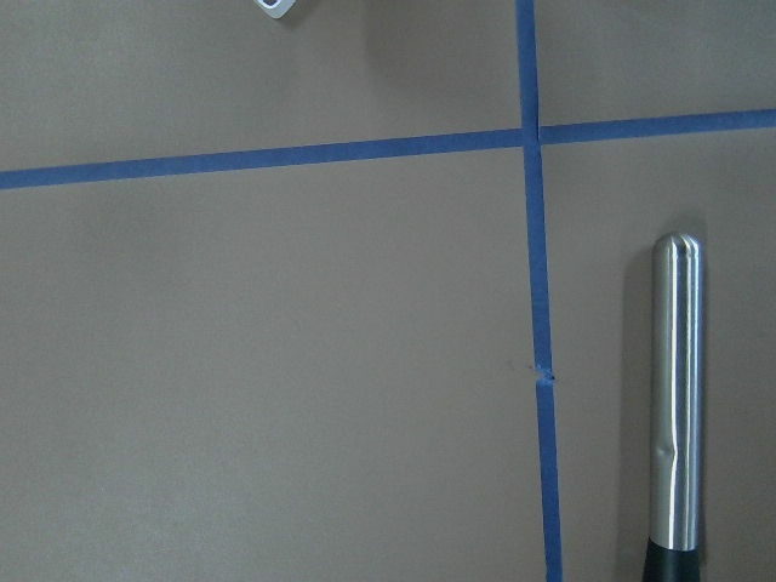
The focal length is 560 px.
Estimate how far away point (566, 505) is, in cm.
33.1
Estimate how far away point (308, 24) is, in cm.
30.8
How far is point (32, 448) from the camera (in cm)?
33.6
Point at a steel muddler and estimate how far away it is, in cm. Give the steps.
Location: (675, 400)
Edges: (651, 407), (703, 408)
Size in pixels = √((703 − 651)² + (408 − 407)²) = 52 px
Physical size ≈ 2.8 cm
Distance from the camera = focal length × physical size / size in pixels = 560 × 2.8 / 52 = 30.2 cm
